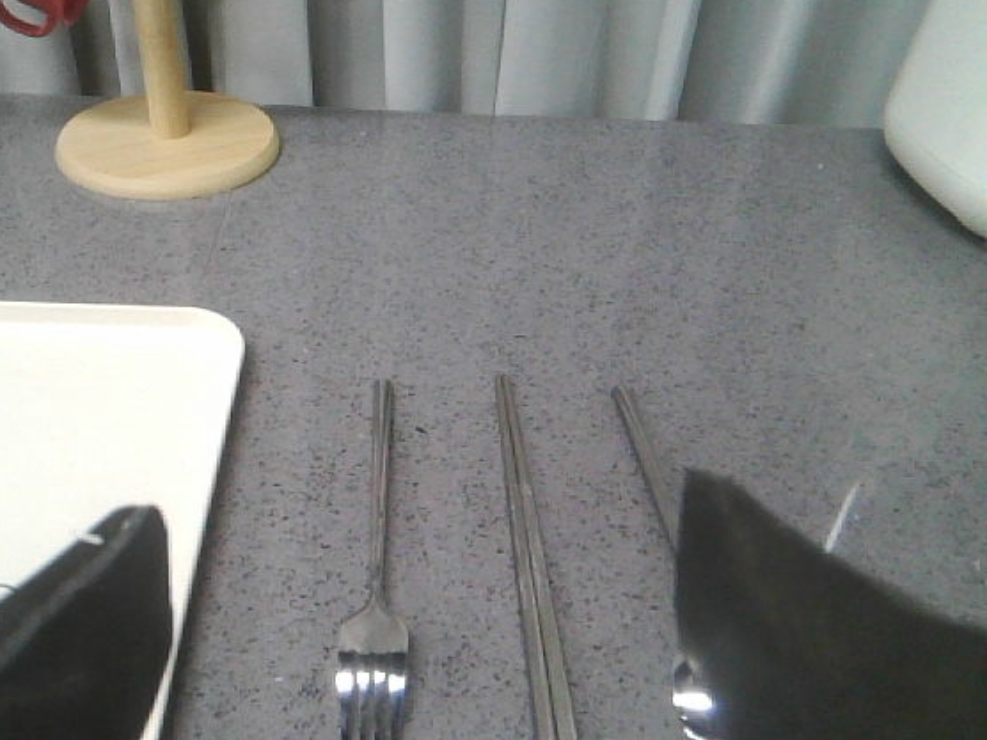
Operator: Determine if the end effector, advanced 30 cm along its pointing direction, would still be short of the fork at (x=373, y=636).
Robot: no
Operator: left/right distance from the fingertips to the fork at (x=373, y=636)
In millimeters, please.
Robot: 18 mm left
